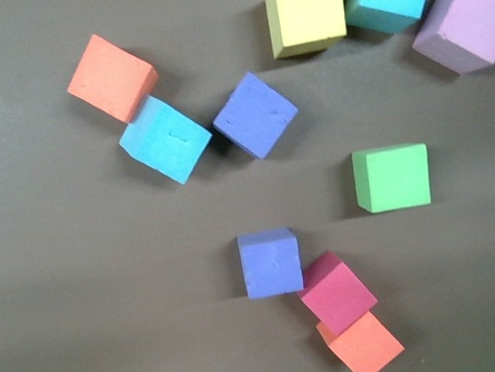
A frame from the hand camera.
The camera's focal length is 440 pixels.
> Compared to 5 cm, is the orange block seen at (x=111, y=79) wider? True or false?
true
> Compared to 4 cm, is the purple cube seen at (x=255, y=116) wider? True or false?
true
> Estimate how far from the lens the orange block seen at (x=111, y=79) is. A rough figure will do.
It's 42 cm away.
